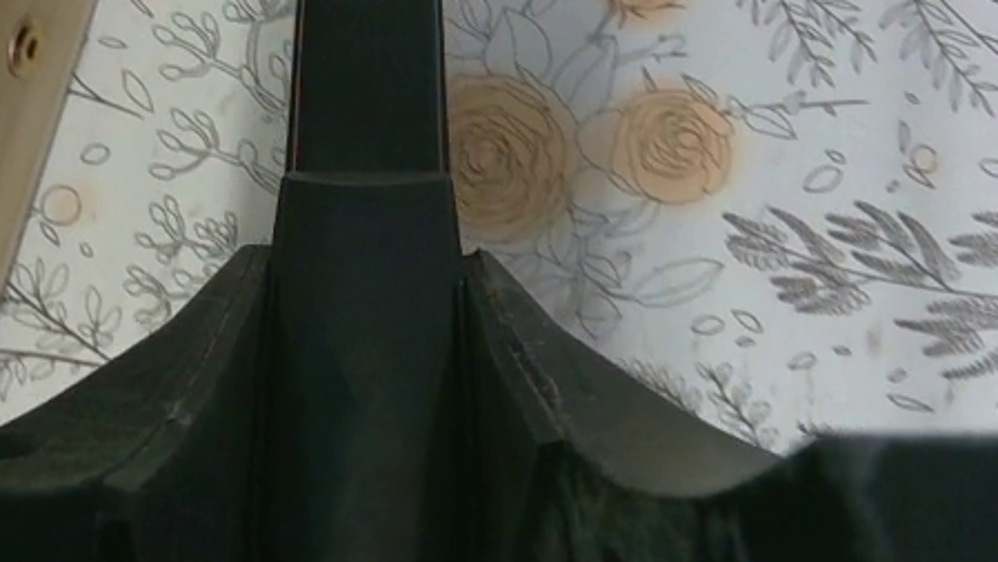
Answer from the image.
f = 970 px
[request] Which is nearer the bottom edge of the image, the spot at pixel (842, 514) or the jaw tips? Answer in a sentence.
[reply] The spot at pixel (842, 514) is nearer the bottom of the image than the jaw tips.
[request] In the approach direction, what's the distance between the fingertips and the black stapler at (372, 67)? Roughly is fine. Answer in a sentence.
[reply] Along where the gripper points, the separation between its tips and the black stapler at (372, 67) is 1 in.
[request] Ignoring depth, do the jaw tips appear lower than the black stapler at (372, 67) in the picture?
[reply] Yes.
